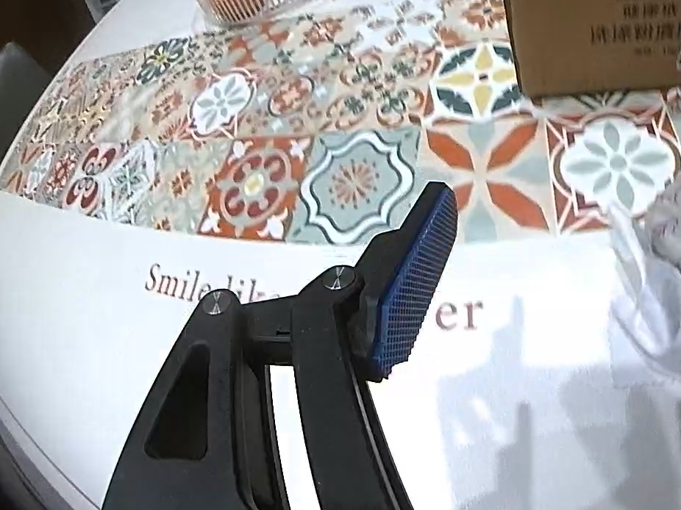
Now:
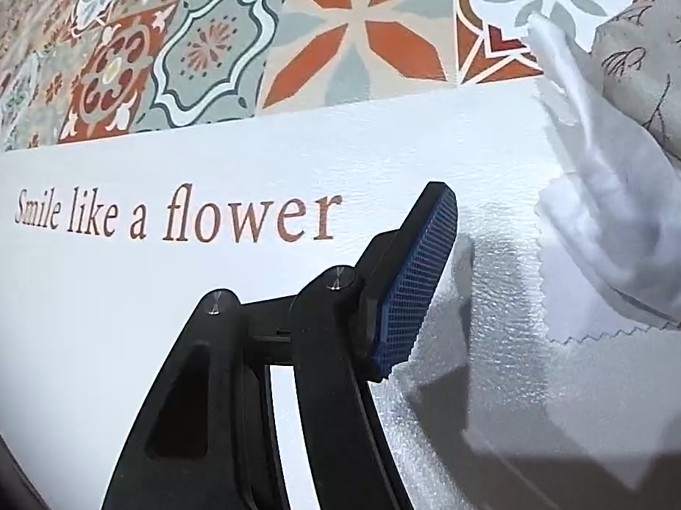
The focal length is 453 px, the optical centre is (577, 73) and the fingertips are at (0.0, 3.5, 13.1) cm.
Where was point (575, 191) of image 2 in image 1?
[632, 301]
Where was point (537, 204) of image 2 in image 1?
[609, 311]
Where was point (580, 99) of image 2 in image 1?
[639, 255]
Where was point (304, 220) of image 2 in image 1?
[456, 316]
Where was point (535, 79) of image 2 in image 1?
[608, 232]
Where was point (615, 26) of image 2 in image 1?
[659, 205]
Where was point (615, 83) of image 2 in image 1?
[658, 241]
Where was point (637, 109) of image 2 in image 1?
[671, 255]
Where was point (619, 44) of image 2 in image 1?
[661, 217]
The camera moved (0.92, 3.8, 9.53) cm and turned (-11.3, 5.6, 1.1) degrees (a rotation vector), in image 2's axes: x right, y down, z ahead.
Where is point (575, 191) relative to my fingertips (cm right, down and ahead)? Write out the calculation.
Same point in image 1: (632, 301)
Lens distortion: too large to triangulate
Estimated depth: about 13.1 cm
Right of the camera = (x - centre x) * depth / focal length = (575 - 577) * 13.1 / 453 = -0.1 cm
Down from the camera = (y - centre y) * depth / focal length = (191 - 73) * 13.1 / 453 = 3.4 cm
Offset = (right, down, depth) - fingertips = (-0.1, 3.4, 13.1) - (0.0, 3.5, 13.1) = (-0.1, -0.1, 0.0) cm
Between the fingers? yes
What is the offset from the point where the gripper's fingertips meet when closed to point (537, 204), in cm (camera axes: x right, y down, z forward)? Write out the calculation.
Same point in image 1: (609, 311)
Lens distortion: too large to triangulate
Estimated depth: about 13.7 cm
Right of the camera: about -1.3 cm
Down from the camera: about 4.1 cm
Offset = (right, down, depth) - fingertips = (-1.3, 4.1, 13.7) - (0.0, 3.5, 13.1) = (-1.3, 0.6, 0.6) cm
Between the fingers? yes
